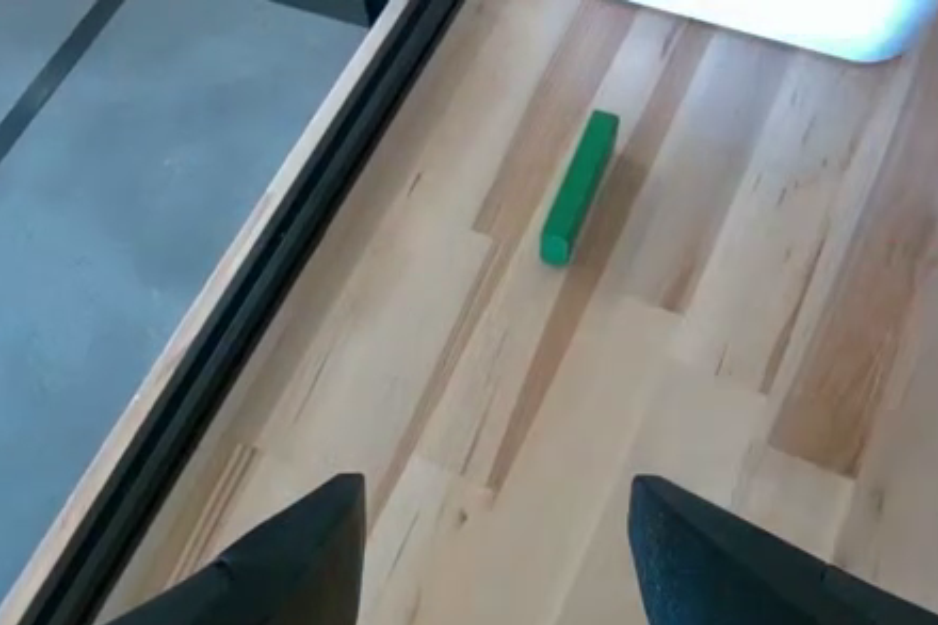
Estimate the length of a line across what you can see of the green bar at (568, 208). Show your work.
Actual span: about 8.1 cm
Edge pixels: (548, 262), (607, 111)
Span in pixels = sqrt((607 - 548)^2 + (262 - 111)^2) = 162 px
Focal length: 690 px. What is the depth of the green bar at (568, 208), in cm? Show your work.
Distance = focal length * actual span / span in pixels = 690 * 8.1 / 162 = 34.5 cm
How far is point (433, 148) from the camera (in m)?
0.376
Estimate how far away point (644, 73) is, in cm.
37.7
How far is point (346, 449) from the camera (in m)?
0.325
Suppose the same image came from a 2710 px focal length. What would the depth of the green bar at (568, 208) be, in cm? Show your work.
Distance = focal length * actual span / span in pixels = 2710 * 8.1 / 162 = 135.5 cm
